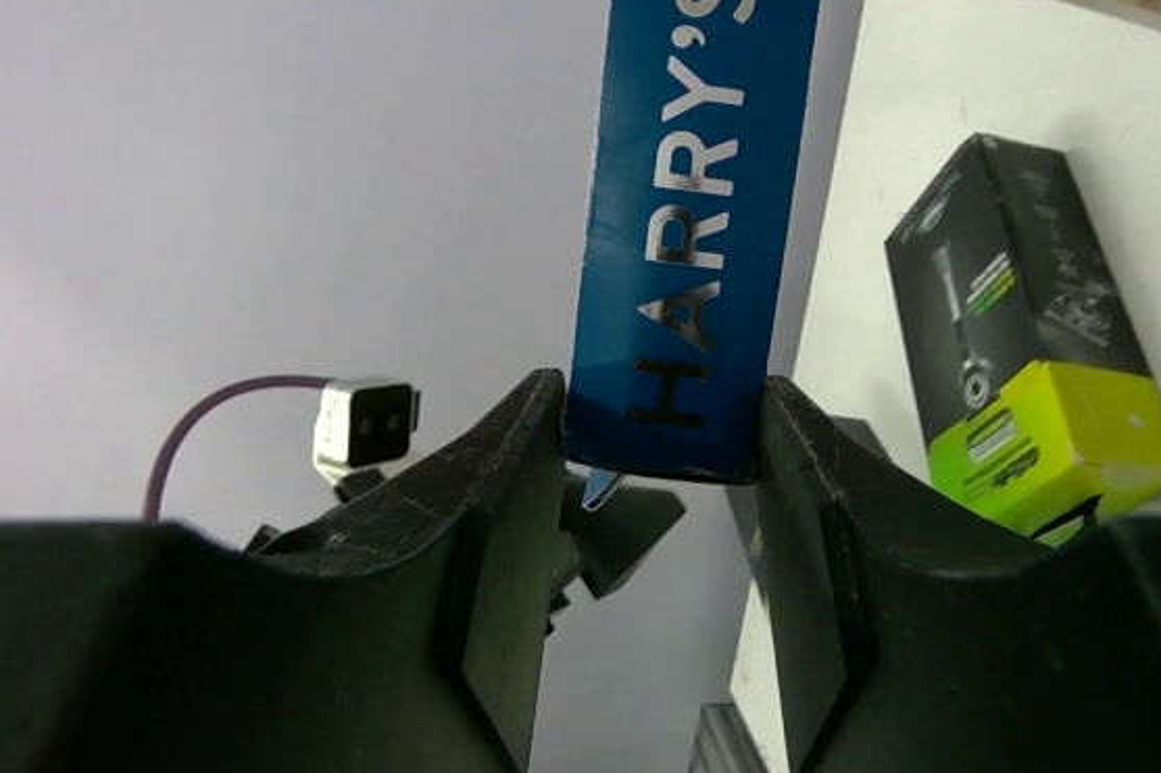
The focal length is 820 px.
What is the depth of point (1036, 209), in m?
0.391
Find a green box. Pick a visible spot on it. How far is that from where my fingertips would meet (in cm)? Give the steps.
Where the fingertips would meet: pixel (646, 377), depth ≈ 14.9 cm
Green box: pixel (1049, 432), depth ≈ 32.8 cm
Forward = object depth − fingertip depth = 32.8 − 14.9 = 17.9 cm
Right of the fingertips ≈ 15.8 cm
Down from the fingertips ≈ 4.5 cm
Straight-line distance = √(forward² + right² + down²) = √(17.9² + 15.8² + 4.5²) = 24.3 cm
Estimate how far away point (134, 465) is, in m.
0.664
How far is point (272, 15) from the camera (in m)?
0.653
